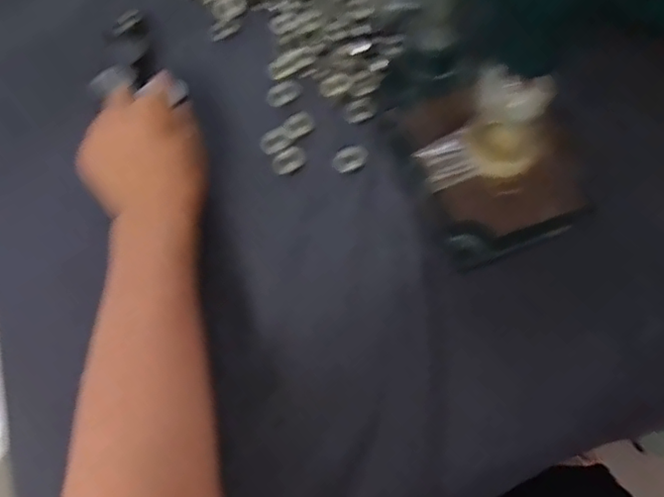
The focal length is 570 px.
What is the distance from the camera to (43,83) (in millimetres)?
532

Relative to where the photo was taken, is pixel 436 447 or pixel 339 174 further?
pixel 339 174

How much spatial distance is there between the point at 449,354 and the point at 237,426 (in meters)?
0.14

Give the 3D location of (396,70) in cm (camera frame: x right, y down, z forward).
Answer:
(5.2, -14.3, 45.9)

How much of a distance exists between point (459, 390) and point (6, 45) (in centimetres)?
49.5

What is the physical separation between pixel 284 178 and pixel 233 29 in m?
0.17

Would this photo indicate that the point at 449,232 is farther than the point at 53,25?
No

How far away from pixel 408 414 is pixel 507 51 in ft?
0.93

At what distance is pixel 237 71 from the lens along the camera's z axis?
486 mm

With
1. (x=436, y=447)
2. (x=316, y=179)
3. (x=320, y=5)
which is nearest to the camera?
(x=436, y=447)

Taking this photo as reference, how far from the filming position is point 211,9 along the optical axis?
51.6 cm

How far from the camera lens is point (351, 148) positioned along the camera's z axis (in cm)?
43.9

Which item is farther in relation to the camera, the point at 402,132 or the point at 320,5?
the point at 320,5

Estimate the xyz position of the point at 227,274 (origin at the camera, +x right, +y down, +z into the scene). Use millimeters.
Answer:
(-73, 18, 396)

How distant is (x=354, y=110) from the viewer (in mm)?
457

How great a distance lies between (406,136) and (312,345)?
0.17 metres

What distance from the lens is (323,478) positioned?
13.59 inches

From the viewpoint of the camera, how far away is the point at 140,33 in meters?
0.50

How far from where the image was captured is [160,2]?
0.53 metres

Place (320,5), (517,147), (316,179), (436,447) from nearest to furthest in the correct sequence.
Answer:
1. (436,447)
2. (517,147)
3. (316,179)
4. (320,5)

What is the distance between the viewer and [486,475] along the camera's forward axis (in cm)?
34.1

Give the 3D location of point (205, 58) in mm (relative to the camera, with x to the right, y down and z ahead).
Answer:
(-110, -165, 496)

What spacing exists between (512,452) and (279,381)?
152 millimetres
